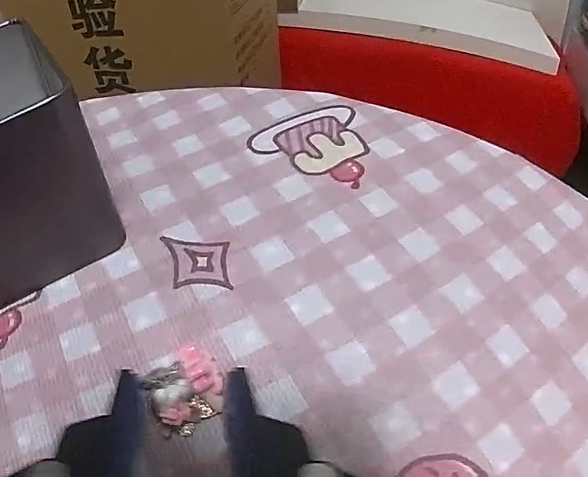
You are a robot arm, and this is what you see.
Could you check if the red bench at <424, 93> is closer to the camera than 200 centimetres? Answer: yes
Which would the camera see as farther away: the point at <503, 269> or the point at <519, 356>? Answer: the point at <503, 269>
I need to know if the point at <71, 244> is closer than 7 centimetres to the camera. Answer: no
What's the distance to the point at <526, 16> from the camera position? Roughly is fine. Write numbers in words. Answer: one hundred twelve centimetres
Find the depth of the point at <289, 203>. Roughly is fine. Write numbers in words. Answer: nineteen centimetres
